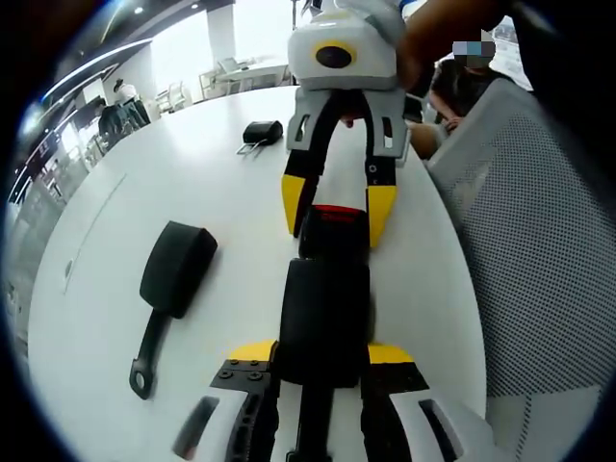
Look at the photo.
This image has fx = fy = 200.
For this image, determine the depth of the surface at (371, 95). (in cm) approximately 12.6 centimetres
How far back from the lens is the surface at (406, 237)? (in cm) approximately 16.8 centimetres
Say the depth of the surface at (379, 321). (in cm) approximately 12.9 centimetres
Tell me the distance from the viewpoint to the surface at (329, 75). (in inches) approximately 4.3 inches
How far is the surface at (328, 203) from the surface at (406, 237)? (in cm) approximately 7.9 centimetres
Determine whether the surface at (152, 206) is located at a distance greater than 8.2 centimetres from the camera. yes
